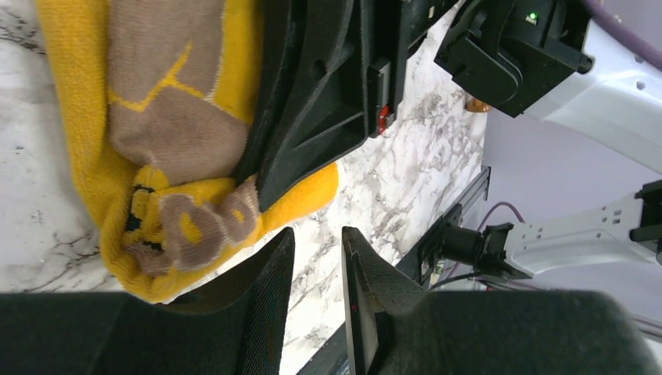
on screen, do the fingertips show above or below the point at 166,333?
Above
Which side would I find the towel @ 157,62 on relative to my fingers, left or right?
Left
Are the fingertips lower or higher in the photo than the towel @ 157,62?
Lower
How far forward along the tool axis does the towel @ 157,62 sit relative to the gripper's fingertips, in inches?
About 2.3 in
